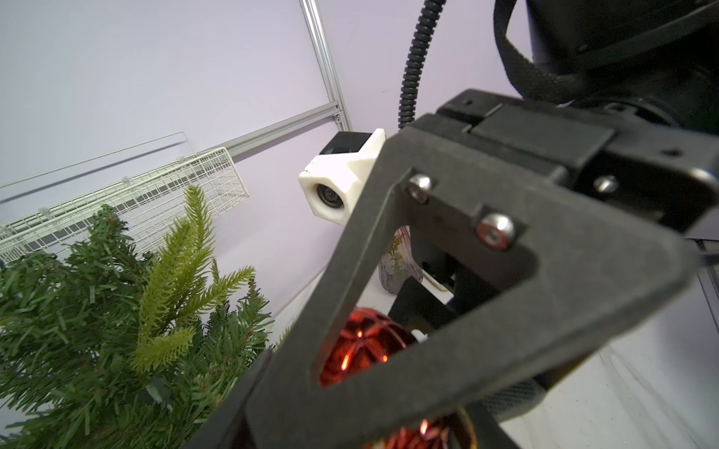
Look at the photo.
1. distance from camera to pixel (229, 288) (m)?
about 0.22m
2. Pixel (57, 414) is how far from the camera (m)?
about 0.14m
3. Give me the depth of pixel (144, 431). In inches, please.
about 8in
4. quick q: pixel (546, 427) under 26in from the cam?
yep
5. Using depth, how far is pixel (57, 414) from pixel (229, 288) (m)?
about 0.11m
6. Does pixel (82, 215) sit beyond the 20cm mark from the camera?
yep
